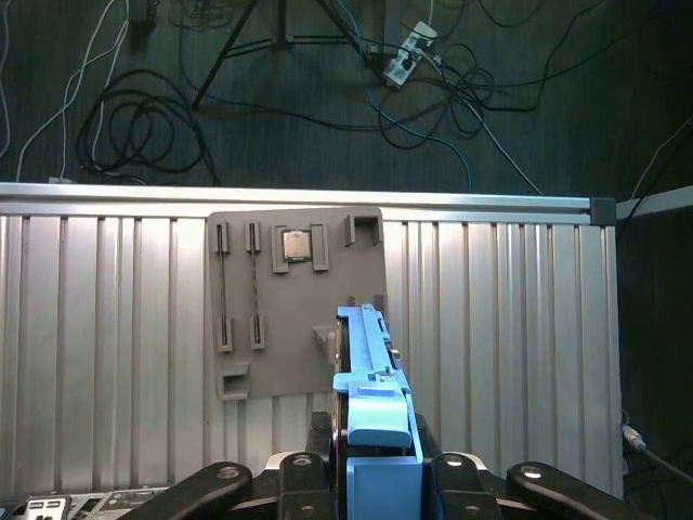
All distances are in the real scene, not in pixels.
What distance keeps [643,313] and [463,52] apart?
1.149 m

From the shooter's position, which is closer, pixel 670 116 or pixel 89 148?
pixel 89 148

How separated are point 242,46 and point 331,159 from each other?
463 mm

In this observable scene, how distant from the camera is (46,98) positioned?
50.55 inches

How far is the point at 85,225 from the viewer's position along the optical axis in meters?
0.486

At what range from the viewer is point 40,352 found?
47.3 cm

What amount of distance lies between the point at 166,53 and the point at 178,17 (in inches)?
4.86

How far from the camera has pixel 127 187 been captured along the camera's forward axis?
1.620 ft

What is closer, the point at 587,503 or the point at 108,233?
the point at 587,503

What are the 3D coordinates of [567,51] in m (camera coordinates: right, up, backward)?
(0.808, 0.784, -1.548)

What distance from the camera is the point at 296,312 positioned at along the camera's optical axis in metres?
0.504

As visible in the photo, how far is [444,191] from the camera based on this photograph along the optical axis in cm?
145.8

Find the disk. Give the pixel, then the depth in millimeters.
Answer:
[368,346], 161 millimeters

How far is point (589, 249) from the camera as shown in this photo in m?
0.578

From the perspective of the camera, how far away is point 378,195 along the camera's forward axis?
54.0 cm

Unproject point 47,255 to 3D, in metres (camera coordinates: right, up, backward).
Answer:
(-0.338, 0.012, -0.479)

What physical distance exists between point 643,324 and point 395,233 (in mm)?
1467

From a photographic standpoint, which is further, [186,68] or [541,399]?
[186,68]
